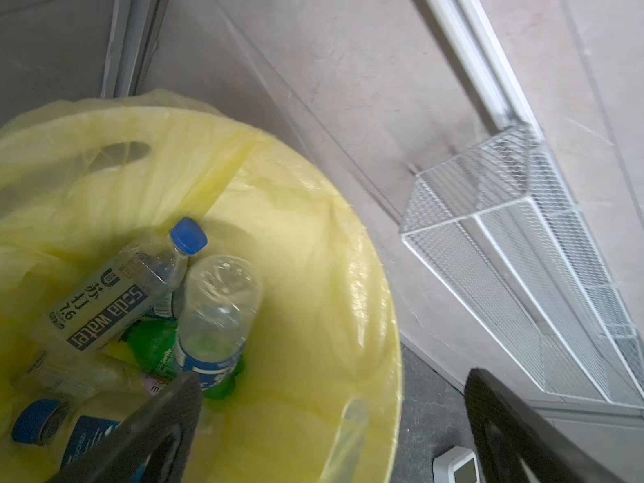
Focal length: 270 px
**If the bottle seen at (142, 274) were shoved to the left across the picture, would it head toward the edge or the middle?**
the edge

**If I poke the bottle seen at (142, 274) on its right side, will it slide toward the centre of the photo?**
no

